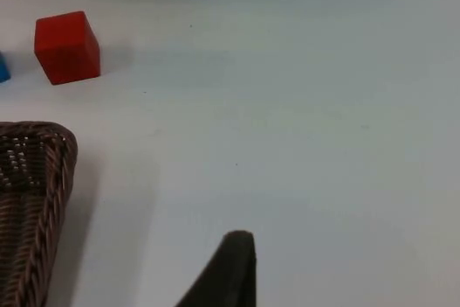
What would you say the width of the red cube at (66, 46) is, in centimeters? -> 6 cm
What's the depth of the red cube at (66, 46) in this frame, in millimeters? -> 516 mm
